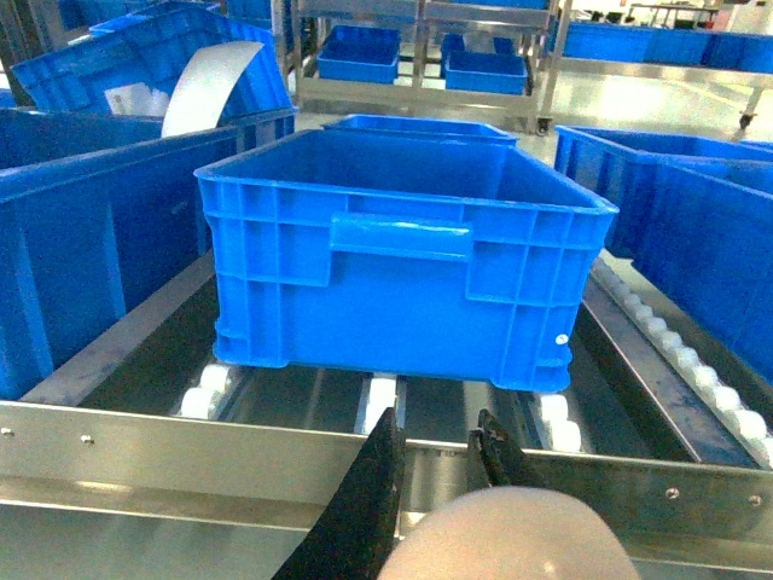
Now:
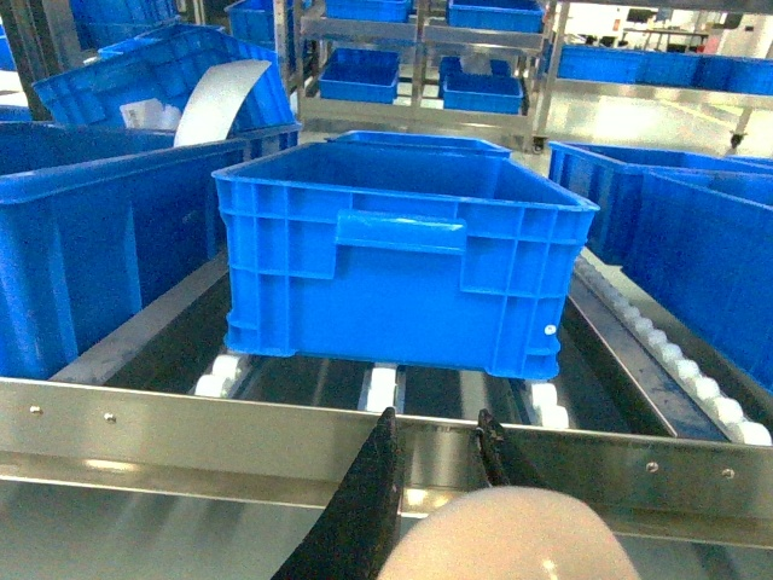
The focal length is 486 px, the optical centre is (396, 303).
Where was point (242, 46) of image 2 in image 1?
[233, 26]
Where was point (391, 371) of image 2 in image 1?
[391, 382]
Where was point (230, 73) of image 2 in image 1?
[219, 55]
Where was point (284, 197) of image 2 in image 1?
[273, 199]
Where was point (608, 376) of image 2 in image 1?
[622, 387]
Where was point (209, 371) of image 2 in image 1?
[197, 383]
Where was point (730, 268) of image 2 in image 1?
[751, 268]
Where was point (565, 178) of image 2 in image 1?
[572, 164]
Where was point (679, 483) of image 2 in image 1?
[700, 509]
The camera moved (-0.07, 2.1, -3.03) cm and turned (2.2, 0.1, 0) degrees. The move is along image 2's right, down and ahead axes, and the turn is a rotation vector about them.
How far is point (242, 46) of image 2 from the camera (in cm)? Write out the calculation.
Match in image 1: (233, 26)
Lens distortion: small
With the camera's turn undone = (233, 26) rotated by (-2.2, -0.1, 0) degrees = (235, 50)
Shift in x = 235 − 242 = -7 px, too small to triangulate
Estimated depth ≈ 83.2 cm
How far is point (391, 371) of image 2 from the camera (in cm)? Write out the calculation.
Match in image 1: (391, 382)
Lens distortion: small
With the camera's turn undone = (391, 382) rotated by (-2.2, -0.1, 0) degrees = (390, 401)
Shift in y = 401 − 371 = 30 px
Pixels from centre = 401 − 303 = 98 px
Depth = (focal length × move down − pixels from centre × move ahead) / shift = (486 × 2.1 − 98 × (-3.03)) / 30 = (1020.6 − (-296.94)) / 30 = 1317.54 / 30 = 43.9 cm
